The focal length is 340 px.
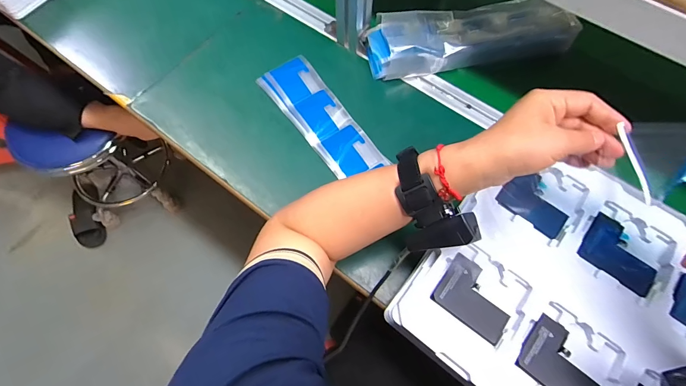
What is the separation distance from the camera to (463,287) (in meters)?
0.36

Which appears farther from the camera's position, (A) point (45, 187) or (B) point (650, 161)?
(A) point (45, 187)

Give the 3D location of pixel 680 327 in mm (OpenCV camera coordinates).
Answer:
(336, 134, 343)

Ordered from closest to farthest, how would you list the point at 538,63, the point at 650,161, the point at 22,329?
1. the point at 650,161
2. the point at 538,63
3. the point at 22,329

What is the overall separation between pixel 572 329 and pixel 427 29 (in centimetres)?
43.9

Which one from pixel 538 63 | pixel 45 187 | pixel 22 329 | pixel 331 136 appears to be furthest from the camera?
pixel 45 187

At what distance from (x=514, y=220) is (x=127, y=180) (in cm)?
131.3

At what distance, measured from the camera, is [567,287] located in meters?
0.36

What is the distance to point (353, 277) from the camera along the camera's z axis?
1.420ft

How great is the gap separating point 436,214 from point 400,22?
33.0 cm

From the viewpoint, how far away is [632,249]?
375 mm

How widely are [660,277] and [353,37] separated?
0.49m

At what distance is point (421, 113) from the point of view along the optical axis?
0.51m

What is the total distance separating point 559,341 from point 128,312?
4.250 feet

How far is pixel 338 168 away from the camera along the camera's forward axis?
485mm

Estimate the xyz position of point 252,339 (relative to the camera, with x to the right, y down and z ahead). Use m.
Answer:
(-0.059, 0.096, 0.224)

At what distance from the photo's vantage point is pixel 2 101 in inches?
32.14

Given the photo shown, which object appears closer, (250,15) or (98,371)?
(250,15)

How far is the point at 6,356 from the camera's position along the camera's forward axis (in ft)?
3.42

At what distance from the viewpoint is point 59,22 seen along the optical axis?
2.001 feet

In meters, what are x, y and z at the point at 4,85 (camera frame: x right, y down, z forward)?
(-0.787, -0.249, 0.801)

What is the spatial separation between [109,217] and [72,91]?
0.48 m

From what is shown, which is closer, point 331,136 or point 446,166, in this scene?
point 446,166
